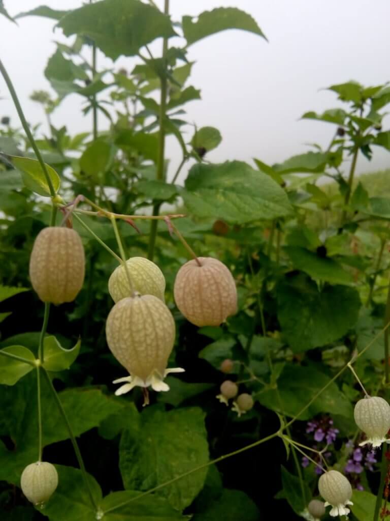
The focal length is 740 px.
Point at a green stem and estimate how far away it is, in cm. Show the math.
Location: (193, 470)
Edge pixels: (104, 513), (279, 433)
Size in the image = sqrt((279 - 104)^2 + (513 - 433)^2) = 192 px
True size: about 5.5 cm
Distance from the camera = focal length * true size / size in the image = 740 * 5.5 / 192 = 21.2 cm
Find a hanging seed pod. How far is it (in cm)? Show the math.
Location: (142, 341)
Edge pixels: (136, 295), (147, 386)
Size in the image = sqrt((147 - 136)^2 + (386 - 295)^2) = 92 px
True size: about 2.1 cm
Distance from the camera = focal length * true size / size in the image = 740 * 2.1 / 92 = 16.9 cm
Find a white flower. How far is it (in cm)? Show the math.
Location: (146, 383)
Edge pixels: (116, 389), (183, 372)
Size in the image = sqrt((183 - 116)^2 + (389 - 372)^2) = 69 px
True size: about 1.6 cm
Distance from the camera = focal length * true size / size in the image = 740 * 1.6 / 69 = 17.2 cm
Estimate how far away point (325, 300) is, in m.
0.287
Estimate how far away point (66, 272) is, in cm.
16.5
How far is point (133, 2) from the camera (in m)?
0.234
